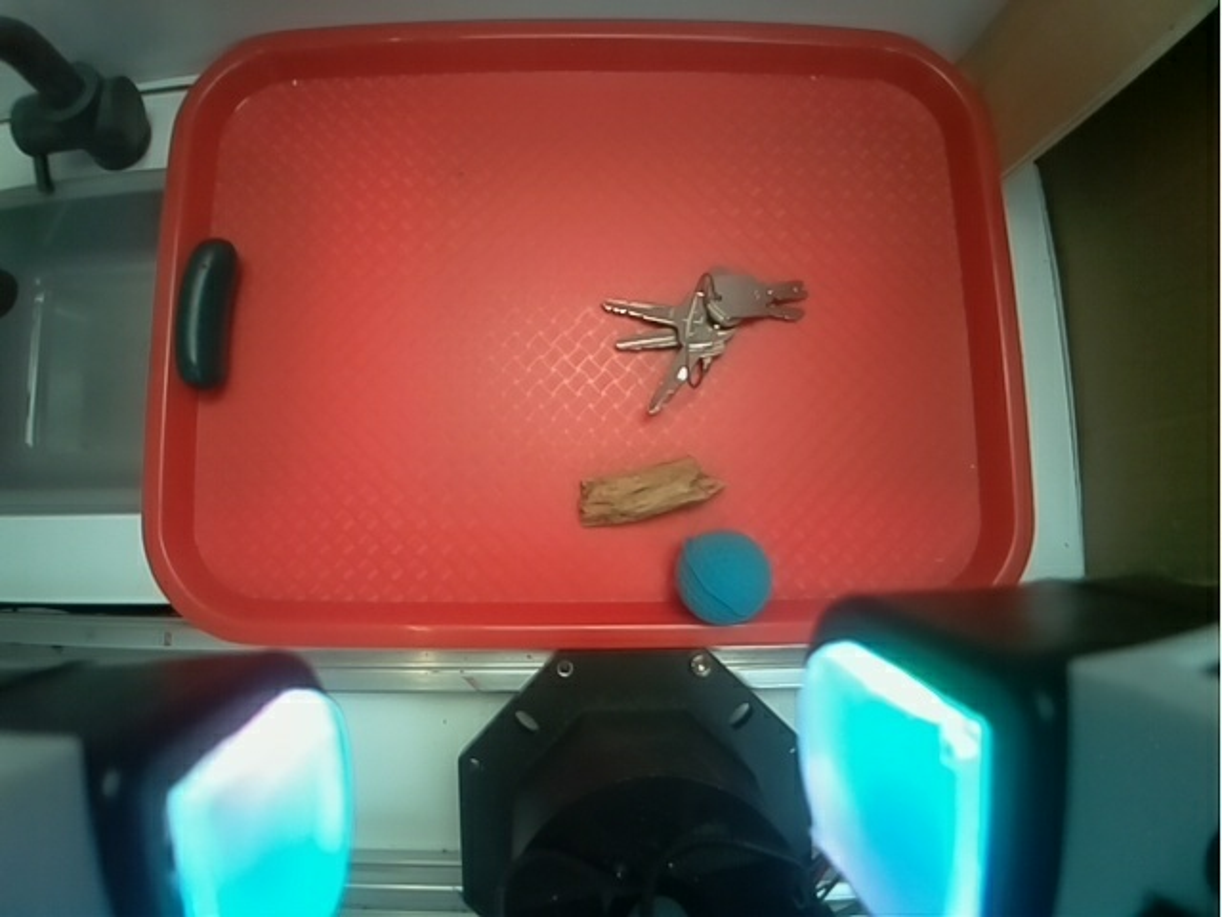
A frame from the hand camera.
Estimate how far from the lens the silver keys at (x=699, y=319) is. 11.8 in
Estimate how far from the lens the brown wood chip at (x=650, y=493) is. 11.3 in
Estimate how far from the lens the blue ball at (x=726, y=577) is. 10.3 in
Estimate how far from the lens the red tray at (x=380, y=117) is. 12.1 in
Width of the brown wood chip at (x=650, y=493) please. 0.9 in
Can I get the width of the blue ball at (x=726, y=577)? 1.6 in
